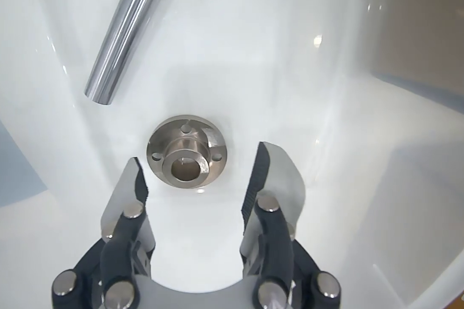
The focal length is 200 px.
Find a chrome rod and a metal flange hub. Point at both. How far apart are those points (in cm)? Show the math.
Chrome rod: at (131, 14), depth ≈ 11.3 cm
Metal flange hub: at (186, 156), depth ≈ 14.1 cm
Difference in the image plane ≈ 8.8 cm
Depth difference = 14.1 - 11.3 = 2.8 cm
Straight-line distance = √(difference in the image plane² + depth difference²) = √(8.8² + 2.8²) = 9.2 cm
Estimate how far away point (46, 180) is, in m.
0.17
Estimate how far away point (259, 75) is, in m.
0.14
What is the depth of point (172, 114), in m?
0.15
